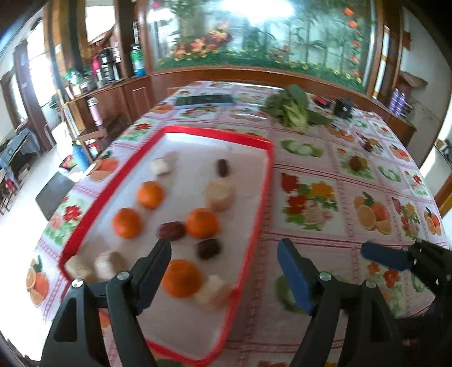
- How wide is the dark brown date-like fruit located at (x=209, y=247) from the gripper's point of view?
- 24 millimetres
- depth from camera for the dark brown wrinkled date located at (x=171, y=231)
- 171 millimetres
